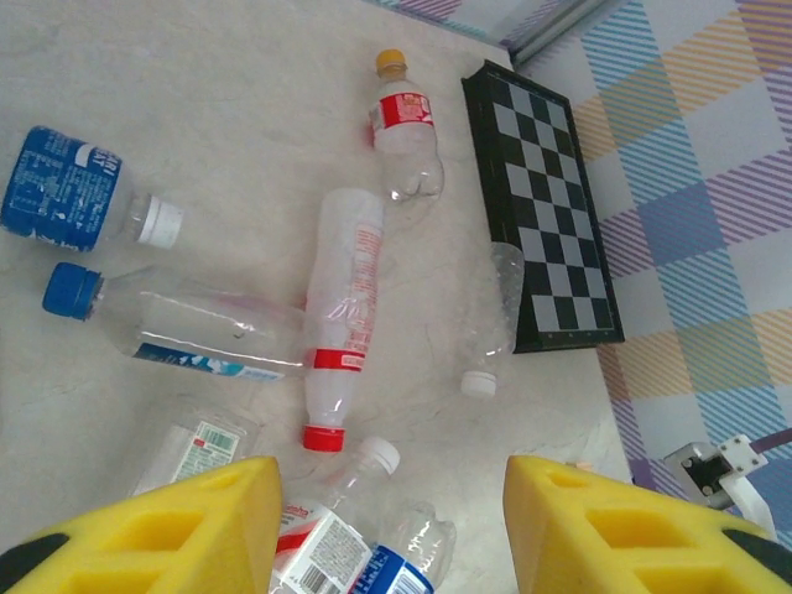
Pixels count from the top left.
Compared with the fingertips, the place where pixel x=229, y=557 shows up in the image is lower.
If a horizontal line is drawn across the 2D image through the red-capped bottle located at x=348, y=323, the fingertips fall below it.
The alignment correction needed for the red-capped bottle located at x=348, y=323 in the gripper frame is 3.1 cm to the left and 10.5 cm down.
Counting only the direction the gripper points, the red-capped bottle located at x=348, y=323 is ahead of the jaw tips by 25.4 cm.
